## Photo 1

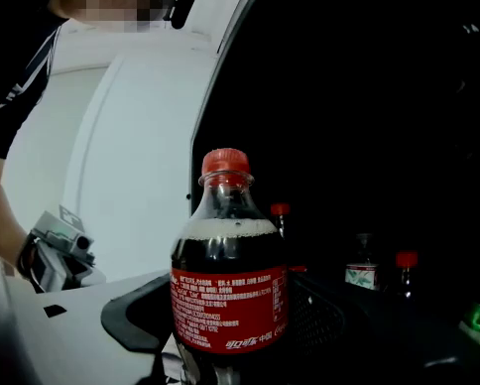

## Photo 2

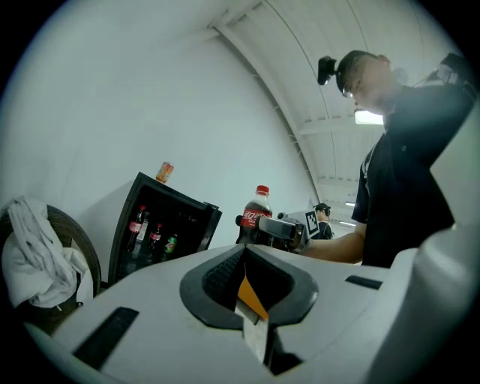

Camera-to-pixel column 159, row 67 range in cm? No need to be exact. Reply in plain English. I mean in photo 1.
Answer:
The distance between the camera and pixel column 159, row 67 comes out to 99 centimeters.
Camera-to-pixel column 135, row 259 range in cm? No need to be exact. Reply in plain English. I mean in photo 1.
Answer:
Pixel column 135, row 259 lies at roughly 62 centimeters from the camera.
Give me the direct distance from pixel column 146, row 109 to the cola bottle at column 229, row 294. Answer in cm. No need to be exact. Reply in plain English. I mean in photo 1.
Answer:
The distance of pixel column 146, row 109 from the cola bottle at column 229, row 294 is about 119 centimeters.
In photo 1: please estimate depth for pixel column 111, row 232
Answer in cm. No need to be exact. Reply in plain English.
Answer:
The camera is separated from pixel column 111, row 232 by 60 centimeters.
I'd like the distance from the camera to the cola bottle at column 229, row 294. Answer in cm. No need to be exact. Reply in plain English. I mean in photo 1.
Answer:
The camera is separated from the cola bottle at column 229, row 294 by 4 centimeters.
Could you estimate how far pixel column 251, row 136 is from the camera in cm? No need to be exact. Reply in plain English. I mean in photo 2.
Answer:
Pixel column 251, row 136 appears at a camera distance of 120 centimeters.
